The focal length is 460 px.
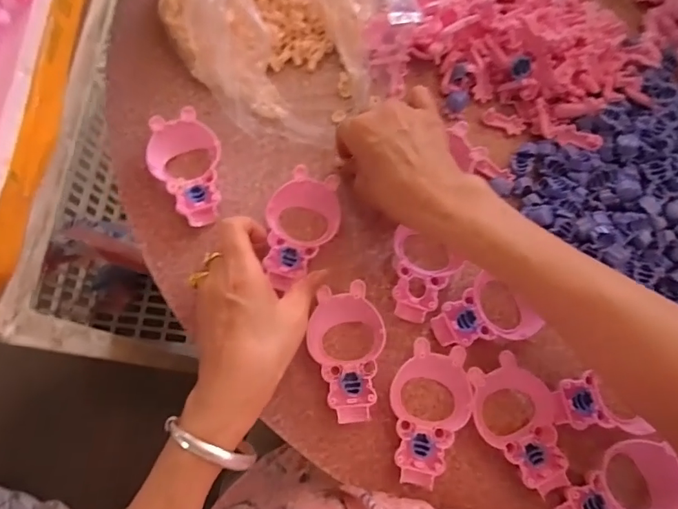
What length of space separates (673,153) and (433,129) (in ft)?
0.704

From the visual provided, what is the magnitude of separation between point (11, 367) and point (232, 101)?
148.5 cm

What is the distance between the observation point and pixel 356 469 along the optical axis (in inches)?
13.91

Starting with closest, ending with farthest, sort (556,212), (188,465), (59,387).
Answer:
(188,465) < (556,212) < (59,387)

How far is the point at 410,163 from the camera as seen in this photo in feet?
1.031

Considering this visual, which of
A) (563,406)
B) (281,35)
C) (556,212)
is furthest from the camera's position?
(281,35)

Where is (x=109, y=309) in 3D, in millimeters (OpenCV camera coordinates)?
(-569, 137, 1137)

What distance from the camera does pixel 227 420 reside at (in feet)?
0.929

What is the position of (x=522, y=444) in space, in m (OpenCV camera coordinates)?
(0.139, 0.144, 0.348)

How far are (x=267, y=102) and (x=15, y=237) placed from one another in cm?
23.5

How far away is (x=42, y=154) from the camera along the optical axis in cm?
30.3

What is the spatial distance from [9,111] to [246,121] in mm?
179

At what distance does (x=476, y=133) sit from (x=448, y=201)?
0.168 metres

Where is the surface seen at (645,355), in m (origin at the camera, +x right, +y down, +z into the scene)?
(0.176, 0.058, 0.264)

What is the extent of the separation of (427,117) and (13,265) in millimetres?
295

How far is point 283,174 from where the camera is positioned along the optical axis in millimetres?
420

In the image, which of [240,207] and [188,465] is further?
[240,207]

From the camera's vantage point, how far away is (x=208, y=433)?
11.12 inches

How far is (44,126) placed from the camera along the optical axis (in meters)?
0.304

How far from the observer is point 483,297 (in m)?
0.389

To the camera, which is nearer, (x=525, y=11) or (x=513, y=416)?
(x=513, y=416)

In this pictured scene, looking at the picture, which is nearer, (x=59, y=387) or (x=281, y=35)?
(x=281, y=35)

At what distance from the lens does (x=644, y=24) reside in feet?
1.557
